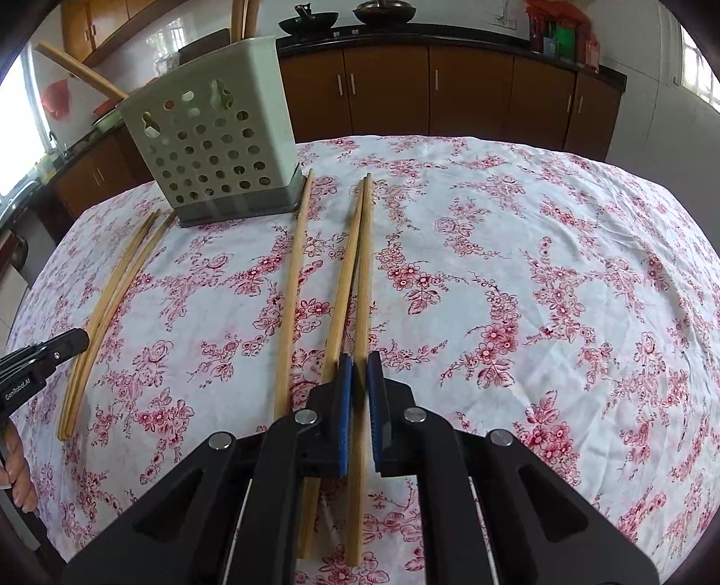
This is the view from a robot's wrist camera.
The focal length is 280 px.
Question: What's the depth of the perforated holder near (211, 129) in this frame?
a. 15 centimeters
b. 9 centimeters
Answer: a.

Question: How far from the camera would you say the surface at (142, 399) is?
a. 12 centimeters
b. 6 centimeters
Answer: a.

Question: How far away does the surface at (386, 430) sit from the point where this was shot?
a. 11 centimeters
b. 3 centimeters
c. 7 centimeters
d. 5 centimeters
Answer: c.

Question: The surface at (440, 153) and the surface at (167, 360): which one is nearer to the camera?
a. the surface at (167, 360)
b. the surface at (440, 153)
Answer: a.

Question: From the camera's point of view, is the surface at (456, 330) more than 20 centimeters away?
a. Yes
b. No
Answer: b.

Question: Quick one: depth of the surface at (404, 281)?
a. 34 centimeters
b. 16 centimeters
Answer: b.

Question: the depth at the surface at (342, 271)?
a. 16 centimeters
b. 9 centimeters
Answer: a.

